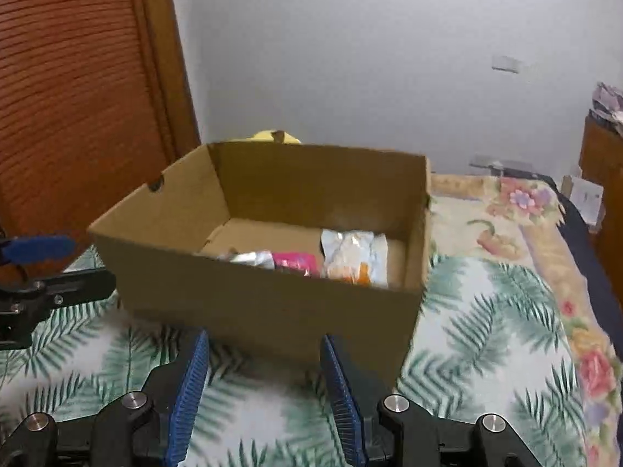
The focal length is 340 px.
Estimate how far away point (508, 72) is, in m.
1.284
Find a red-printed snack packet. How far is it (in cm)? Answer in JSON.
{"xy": [301, 260], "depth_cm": 38.1}
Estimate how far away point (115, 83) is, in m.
0.910
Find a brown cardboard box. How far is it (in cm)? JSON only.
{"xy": [244, 195], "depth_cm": 49.4}
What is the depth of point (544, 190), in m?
0.914
